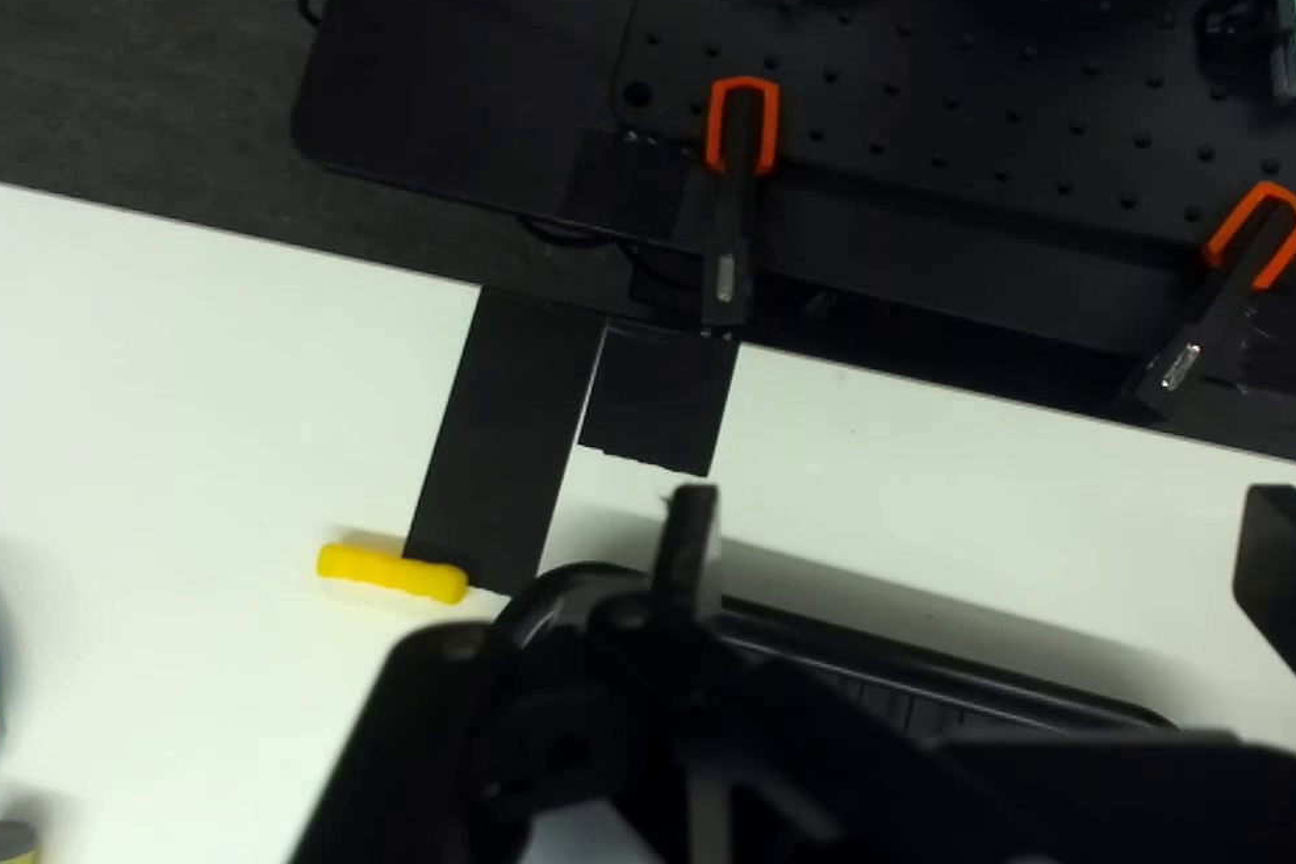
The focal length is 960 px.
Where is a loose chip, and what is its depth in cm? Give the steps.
Location: (391, 574)
Edges: (319, 557), (467, 588)
Apparent size = √((467 − 319)² + (588 − 557)²) = 151 px
Actual size ≈ 5.6 cm
Depth = focal length × actual size / apparent size = 960 × 5.6 / 151 = 35.6 cm
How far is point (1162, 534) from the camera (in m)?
0.34
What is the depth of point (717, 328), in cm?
37.0
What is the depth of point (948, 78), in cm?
39.7
